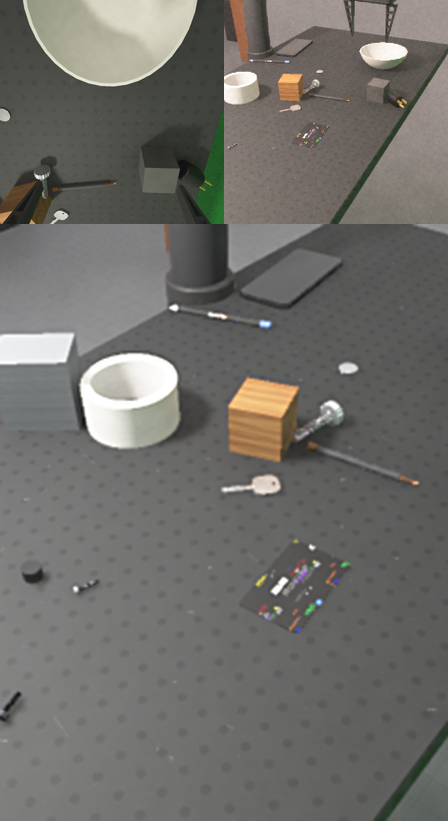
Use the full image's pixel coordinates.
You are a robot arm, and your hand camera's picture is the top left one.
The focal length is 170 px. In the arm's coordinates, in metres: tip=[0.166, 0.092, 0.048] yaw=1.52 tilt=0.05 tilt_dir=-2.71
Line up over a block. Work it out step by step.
Block: pixel (158, 170)
Where the gripper would land: (114, 112)
Error right in the image ≈ 0.059 m
Error up in the image ≈ -0.057 m
Image right, in the arm's axes = (cos(yaw), sin(yaw)) = (cos(1.52), sin(1.52)) = (0.051, 0.999)
Image up, in the arm's axes = (-sin(yaw), cos(yaw)) = (-0.999, 0.051)
Move = error right × image right + error up × image up = 0.059 × (0.051, 0.999) + (-0.057) × (-0.999, 0.051) = (0.060, 0.056) m
New position = tip + move = (0.166, 0.092) + (0.060, 0.056) = (0.226, 0.148) m
Length of the move = √(0.060² + 0.056²) = 0.082 m
Lined up already (within 0.02 m)? 0.082 ≥ 0.02, so no
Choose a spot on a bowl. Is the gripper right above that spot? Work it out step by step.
Bowl: pixel (110, 36)
Where the gripper would land: (114, 112)
Error right in the image ≈ -0.008 m
Error up in the image ≈ 0.097 m
Image right, in the arm's axes = (cos(yaw), sin(yaw)) = (cos(1.52), sin(1.52)) = (0.051, 0.999)
Image up, in the arm's axes = (-sin(yaw), cos(yaw)) = (-0.999, 0.051)
Move = error right × image right + error up × image up = -0.008 × (0.051, 0.999) + 0.097 × (-0.999, 0.051) = (-0.097, -0.003) m
New position = tip + move = (0.166, 0.092) + (-0.097, -0.003) = (0.069, 0.089) m
Length of the move = √((-0.097)² + (-0.003)²) = 0.097 m
Lined up (within 0.02 m)? 0.097 ≥ 0.02, so no
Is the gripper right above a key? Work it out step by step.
Key: pixel (60, 215)
Where the gripper would land: (114, 112)
Error right in the image ≈ -0.097 m
Error up in the image ≈ -0.220 m
Image right, in the arm's axes = (cos(yaw), sin(yaw)) = (cos(1.52), sin(1.52)) = (0.051, 0.999)
Image up, in the arm's axes = (-sin(yaw), cos(yaw)) = (-0.999, 0.051)
Move = error right × image right + error up × image up = -0.097 × (0.051, 0.999) + (-0.220) × (-0.999, 0.051) = (0.215, -0.108) m
New position = tip + move = (0.166, 0.092) + (0.215, -0.108) = (0.381, -0.016) m
Length of the move = √(0.215² + (-0.108)²) = 0.241 m
Lined up (within 0.02 m)? 0.241 ≥ 0.02, so no
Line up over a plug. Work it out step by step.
Plug: pixel (191, 174)
Where the gripper would land: (114, 112)
Error right in the image ≈ 0.111 m
Error up in the image ≈ -0.076 m
Image right, in the arm's axes = (cos(yaw), sin(yaw)) = (cos(1.52), sin(1.52)) = (0.051, 0.999)
Image up, in the arm's axes = (-sin(yaw), cos(yaw)) = (-0.999, 0.051)
Move = error right × image right + error up × image up = 0.111 × (0.051, 0.999) + (-0.076) × (-0.999, 0.051) = (0.082, 0.107) m
New position = tip + move = (0.166, 0.092) + (0.082, 0.107) = (0.248, 0.199) m
Length of the move = √(0.082² + 0.107²) = 0.135 m
Lined up already (within 0.02 m)? 0.135 ≥ 0.02, so no
